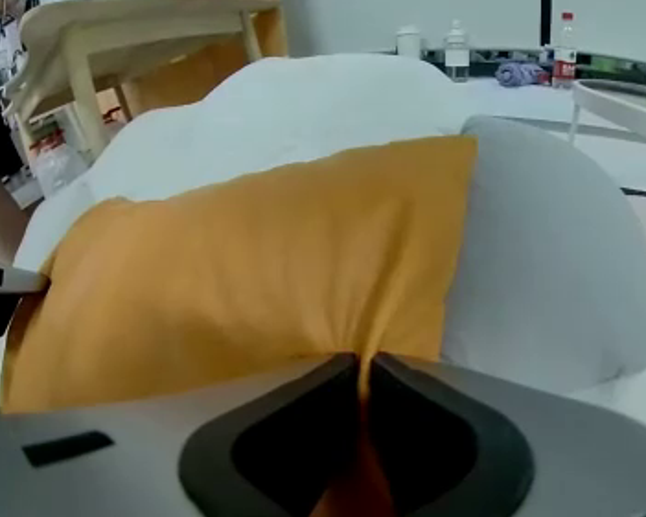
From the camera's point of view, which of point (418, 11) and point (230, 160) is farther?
point (418, 11)

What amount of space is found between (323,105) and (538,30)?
908 millimetres

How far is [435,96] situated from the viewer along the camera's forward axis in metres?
0.262

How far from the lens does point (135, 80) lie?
130.4 cm

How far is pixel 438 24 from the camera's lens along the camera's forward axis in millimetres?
698

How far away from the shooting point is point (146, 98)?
1.358 metres

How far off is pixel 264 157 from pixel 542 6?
102.8 cm

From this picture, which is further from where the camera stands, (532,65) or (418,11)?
(418,11)

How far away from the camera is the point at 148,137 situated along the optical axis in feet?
1.463

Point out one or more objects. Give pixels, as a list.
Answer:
- seat [545,241]
- pillow [251,262]

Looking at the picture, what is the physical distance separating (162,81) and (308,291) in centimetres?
168.3

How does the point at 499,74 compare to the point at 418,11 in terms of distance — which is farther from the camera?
the point at 418,11

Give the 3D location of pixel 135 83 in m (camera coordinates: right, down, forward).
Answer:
(-1.185, -1.005, 1.330)

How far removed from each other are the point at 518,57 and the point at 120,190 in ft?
3.889

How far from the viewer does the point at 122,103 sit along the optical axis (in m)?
1.370

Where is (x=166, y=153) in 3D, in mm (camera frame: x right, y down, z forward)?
(-282, -176, 438)

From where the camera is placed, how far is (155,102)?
4.382 ft

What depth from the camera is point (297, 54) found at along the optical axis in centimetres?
103.3
